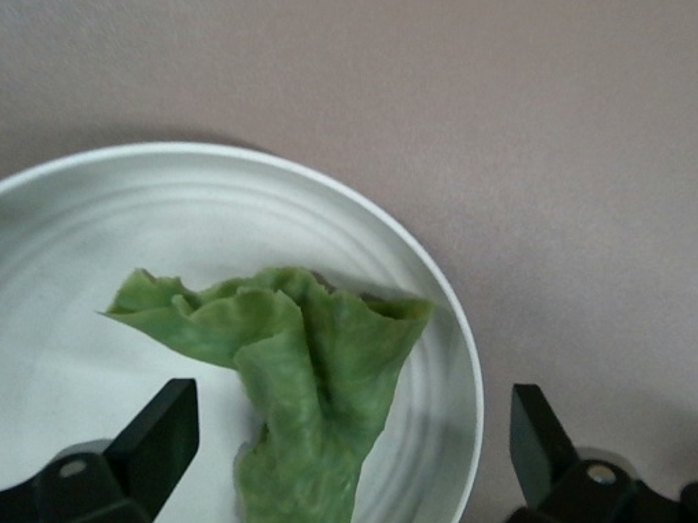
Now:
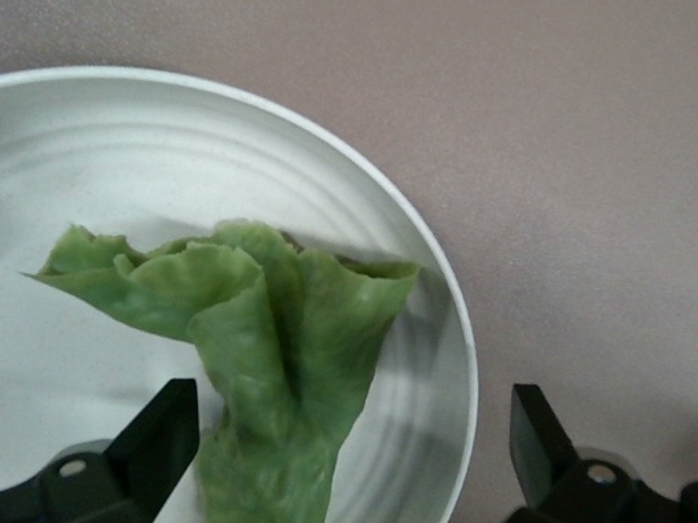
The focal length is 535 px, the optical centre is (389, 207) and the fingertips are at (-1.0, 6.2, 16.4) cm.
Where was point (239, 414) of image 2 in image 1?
[279, 433]
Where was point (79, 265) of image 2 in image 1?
[141, 303]
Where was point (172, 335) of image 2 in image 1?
[220, 363]
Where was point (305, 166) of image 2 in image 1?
[335, 218]
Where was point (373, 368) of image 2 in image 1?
[392, 393]
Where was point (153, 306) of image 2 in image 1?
[205, 339]
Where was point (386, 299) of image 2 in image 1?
[405, 337]
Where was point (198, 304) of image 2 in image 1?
[244, 337]
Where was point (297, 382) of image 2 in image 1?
[328, 405]
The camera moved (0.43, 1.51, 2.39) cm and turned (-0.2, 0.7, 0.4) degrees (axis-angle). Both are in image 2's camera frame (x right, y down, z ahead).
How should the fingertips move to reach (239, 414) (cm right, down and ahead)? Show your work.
In image 1: (279, 433)
Lens distortion: small
Corrected for the turn = (279, 433) rotated by (0.2, -0.7, -0.4) degrees = (274, 432)
Shift in x = 274 - 239 = 35 px
Pixels from centre = 274 - 389 = -115 px
Depth = (focal length * move right - pixels from centre * move ahead) / shift = (535 * 0.43 - (-115) * 2.39) / 35 = (230.05 - (-274.85)) / 35 = 504.9 / 35 = 14.4 cm
Right of the camera = (x - centre x) * depth / focal length = (239 - 389) * 14.4 / 535 = -4.0 cm
Down from the camera = (y - centre y) * depth / focal length = (414 - 207) * 14.4 / 535 = 5.6 cm
From the fingertips = (right, down, depth) - fingertips = (-4.0, 5.6, 14.4) - (-1.0, 6.2, 16.4) = (-3.0, -0.6, -2.0) cm
Between the fingers? maybe
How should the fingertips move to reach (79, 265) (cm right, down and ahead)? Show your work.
In image 1: (141, 303)
Lens distortion: small
Corrected for the turn = (141, 303) rotated by (0.2, -0.7, -0.4) degrees = (134, 303)
Shift in x = 134 - 79 = 55 px
Pixels from centre = 134 - 389 = -255 px
Depth = (focal length * move right - pixels from centre * move ahead) / shift = (535 * 0.43 - (-255) * 2.39) / 55 = (230.05 - (-609.45)) / 55 = 839.5 / 55 = 15.3 cm
Right of the camera = (x - centre x) * depth / focal length = (79 - 389) * 15.3 / 535 = -8.9 cm
Down from the camera = (y - centre y) * depth / focal length = (265 - 207) * 15.3 / 535 = 1.7 cm
From the fingertips = (right, down, depth) - fingertips = (-8.9, 1.7, 15.3) - (-1.0, 6.2, 16.4) = (-7.9, -4.5, -1.1) cm
Between the fingers? no
